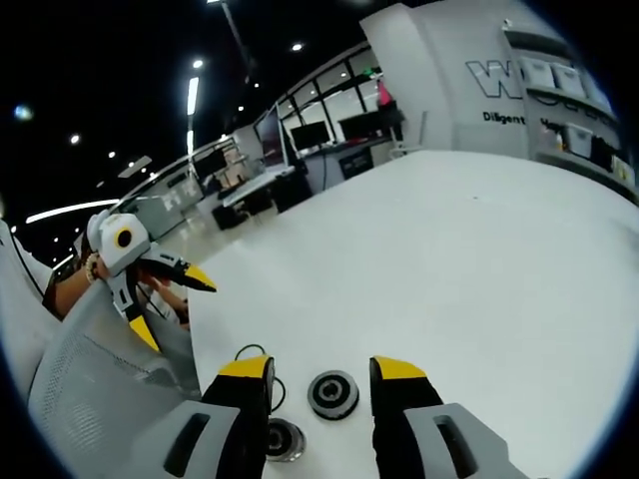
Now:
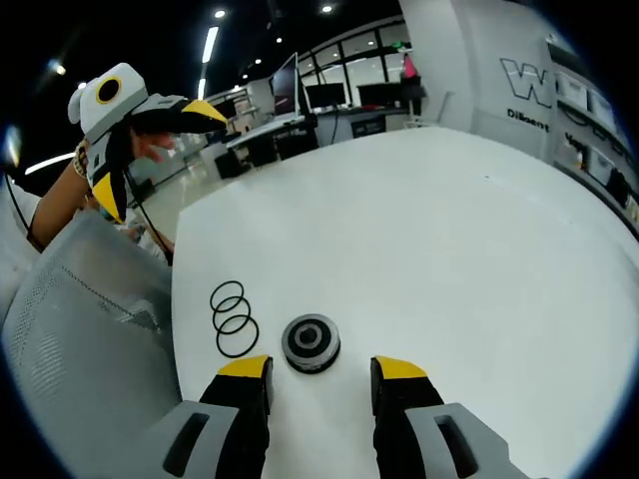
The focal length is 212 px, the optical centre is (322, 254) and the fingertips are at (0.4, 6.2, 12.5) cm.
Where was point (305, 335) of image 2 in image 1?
[327, 390]
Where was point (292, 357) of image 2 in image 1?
[318, 409]
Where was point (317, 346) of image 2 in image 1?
[338, 398]
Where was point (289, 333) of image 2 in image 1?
[313, 389]
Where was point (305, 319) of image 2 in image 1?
[326, 376]
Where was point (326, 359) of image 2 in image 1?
[347, 407]
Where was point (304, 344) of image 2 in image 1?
[327, 397]
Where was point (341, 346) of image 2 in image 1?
[360, 395]
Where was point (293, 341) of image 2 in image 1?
[317, 396]
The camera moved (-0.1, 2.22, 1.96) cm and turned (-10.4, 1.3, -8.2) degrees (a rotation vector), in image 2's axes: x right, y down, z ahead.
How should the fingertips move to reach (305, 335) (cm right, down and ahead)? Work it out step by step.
Same point in image 1: (327, 390)
Lens distortion: too large to triangulate
Depth ≈ 13.9 cm
Right of the camera ≈ -1.2 cm
Down from the camera ≈ 5.7 cm
Offset = (right, down, depth) − fingertips = (-1.2, 5.7, 13.9) − (0.4, 6.2, 12.5) = (-1.6, -0.5, 1.4) cm
Would closing now pinch that exact spot? maybe
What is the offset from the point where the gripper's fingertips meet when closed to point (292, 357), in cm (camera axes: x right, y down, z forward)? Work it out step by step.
Same point in image 1: (318, 409)
Lens distortion: too large to triangulate
Depth ≈ 13.1 cm
Right of the camera ≈ -2.0 cm
Down from the camera ≈ 7.1 cm
Offset = (right, down, depth) − fingertips = (-2.0, 7.1, 13.1) − (0.4, 6.2, 12.5) = (-2.4, 0.9, 0.6) cm
Would closing now pinch that exact spot? maybe
